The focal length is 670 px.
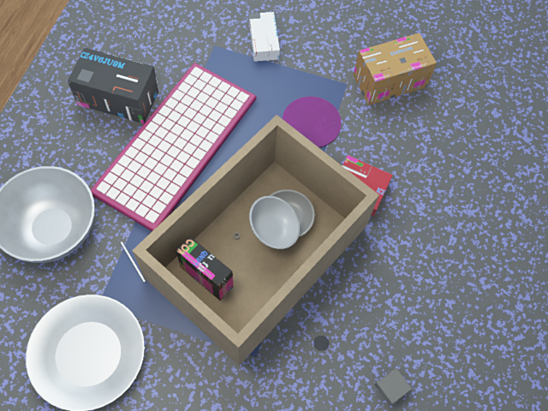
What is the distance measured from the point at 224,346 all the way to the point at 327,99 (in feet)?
1.573

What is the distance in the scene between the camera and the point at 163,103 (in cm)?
114.6

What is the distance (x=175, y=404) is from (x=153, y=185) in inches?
13.57

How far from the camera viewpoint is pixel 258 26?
1.204 meters

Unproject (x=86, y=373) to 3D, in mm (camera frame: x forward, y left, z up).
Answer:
(964, 270, -243)

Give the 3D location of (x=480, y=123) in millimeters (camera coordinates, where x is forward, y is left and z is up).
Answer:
(1170, -362, 143)

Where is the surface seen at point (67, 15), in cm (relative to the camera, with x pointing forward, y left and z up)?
(123.3, 38.1, 34.9)

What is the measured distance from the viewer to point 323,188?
105.9 centimetres

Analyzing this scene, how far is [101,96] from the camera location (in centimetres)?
110.1

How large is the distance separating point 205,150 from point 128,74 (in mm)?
175

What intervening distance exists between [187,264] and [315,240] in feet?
0.696

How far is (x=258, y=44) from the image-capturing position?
1188mm

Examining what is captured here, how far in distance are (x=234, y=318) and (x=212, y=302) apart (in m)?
0.041

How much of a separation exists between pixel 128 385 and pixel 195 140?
0.408m

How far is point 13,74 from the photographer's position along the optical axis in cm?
214.5

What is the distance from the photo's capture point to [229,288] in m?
1.008

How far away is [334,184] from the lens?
102.0 centimetres

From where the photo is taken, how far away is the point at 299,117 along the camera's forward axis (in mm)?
1156
